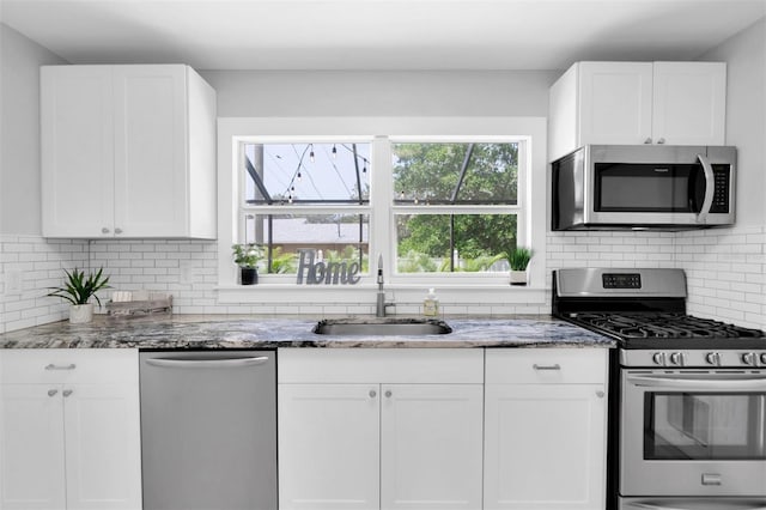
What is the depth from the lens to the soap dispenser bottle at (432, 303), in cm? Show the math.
Edges: (431, 287), (431, 317)
Physical span across the view ≈ 17.7 cm
Span in pixels = 317 - 287 = 30 px
Focal length ≈ 480 px
Distance = focal length * physical span / span in pixels = 480 * 17.7 / 30 = 283.2 cm
